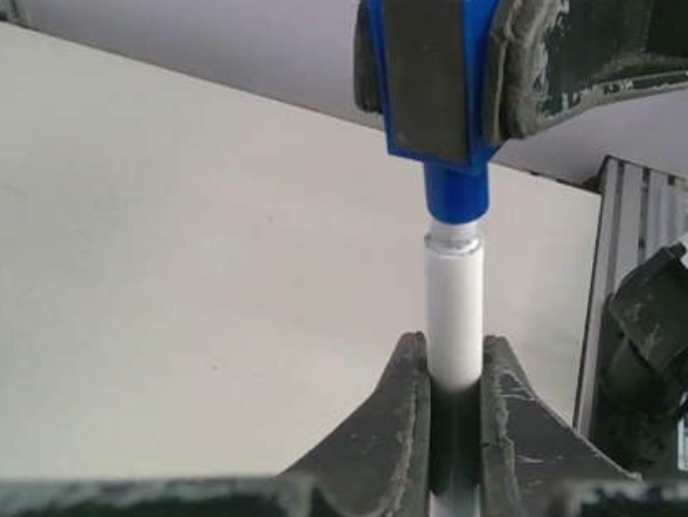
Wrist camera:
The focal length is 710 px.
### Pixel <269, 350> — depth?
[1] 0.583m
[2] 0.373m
[1] 0.583m

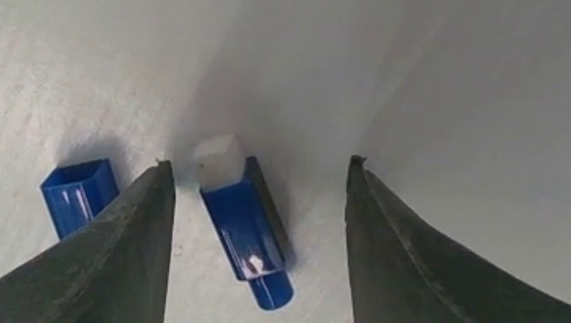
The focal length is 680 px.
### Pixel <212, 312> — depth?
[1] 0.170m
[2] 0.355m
[1] 0.170m

